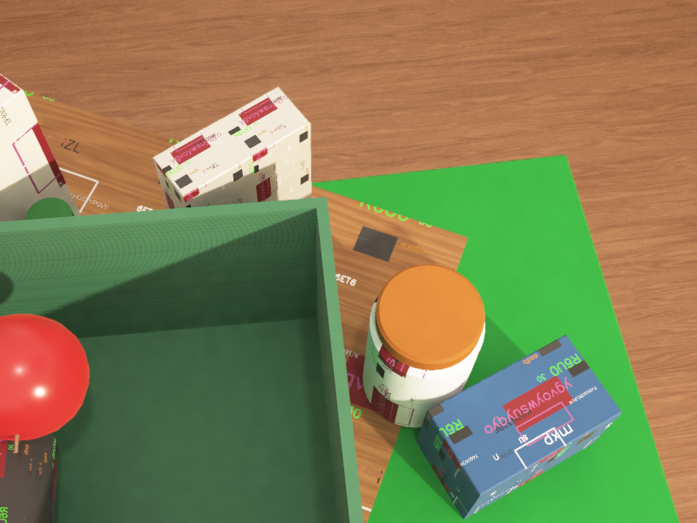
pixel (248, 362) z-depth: 68.4 cm
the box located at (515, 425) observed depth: 59.3 cm
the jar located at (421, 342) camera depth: 55.9 cm
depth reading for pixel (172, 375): 67.7 cm
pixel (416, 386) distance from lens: 58.4 cm
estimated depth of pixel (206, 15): 205.5 cm
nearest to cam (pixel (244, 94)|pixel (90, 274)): pixel (90, 274)
